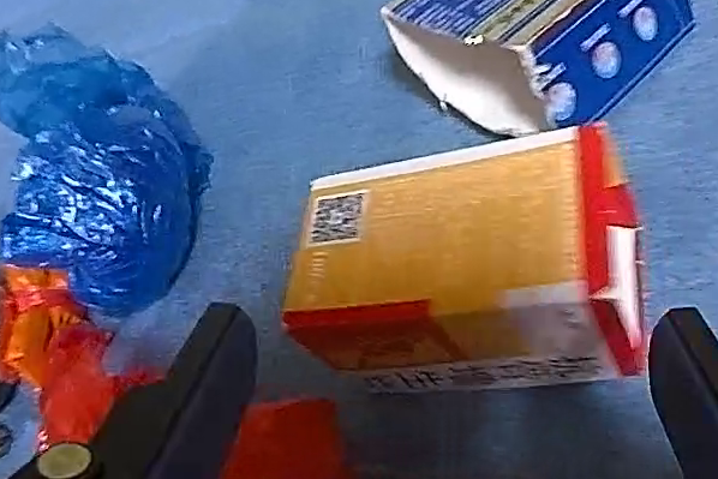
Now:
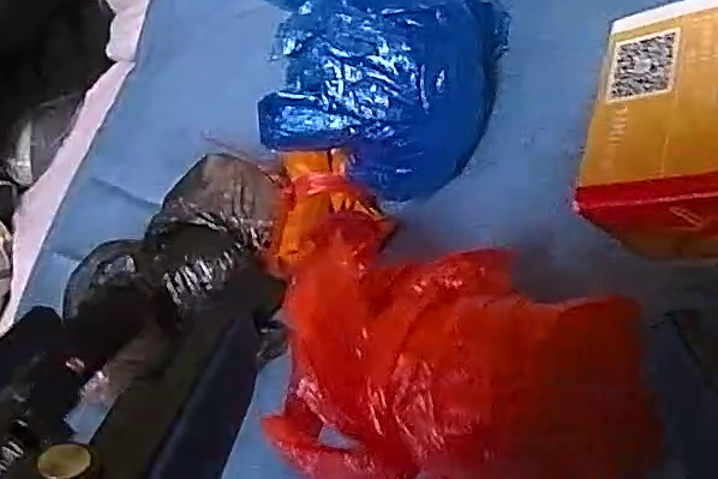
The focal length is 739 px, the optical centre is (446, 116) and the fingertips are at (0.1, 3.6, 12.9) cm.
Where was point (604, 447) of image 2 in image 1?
out of view
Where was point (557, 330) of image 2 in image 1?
[277, 424]
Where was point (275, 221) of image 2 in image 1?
out of view
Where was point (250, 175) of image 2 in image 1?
out of view
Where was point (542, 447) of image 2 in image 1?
out of view
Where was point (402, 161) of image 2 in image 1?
[121, 281]
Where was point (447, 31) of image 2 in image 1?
[164, 171]
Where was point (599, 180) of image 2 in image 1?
[303, 307]
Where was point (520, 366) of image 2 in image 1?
[249, 453]
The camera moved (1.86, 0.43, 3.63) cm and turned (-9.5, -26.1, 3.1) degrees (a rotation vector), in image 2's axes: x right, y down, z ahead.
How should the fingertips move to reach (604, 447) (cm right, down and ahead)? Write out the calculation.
Match in image 1: out of view, so can't triangulate
Estimated depth ~ 12.7 cm
Right of the camera ~ 3.0 cm
Down from the camera ~ 6.2 cm
Offset = (right, down, depth) - fingertips = (3.0, 6.2, 12.7) - (0.1, 3.6, 12.9) = (2.9, 2.6, -0.2) cm
Between the fingers? no
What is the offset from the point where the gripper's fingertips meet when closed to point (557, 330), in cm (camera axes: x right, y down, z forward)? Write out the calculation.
Match in image 1: (277, 424)
Lens distortion: too large to triangulate
Estimated depth ~ 12.9 cm
Right of the camera ~ 2.0 cm
Down from the camera ~ 3.9 cm
Offset = (right, down, depth) - fingertips = (2.0, 3.9, 12.9) - (0.1, 3.6, 12.9) = (1.9, 0.3, 0.0) cm
Between the fingers? yes
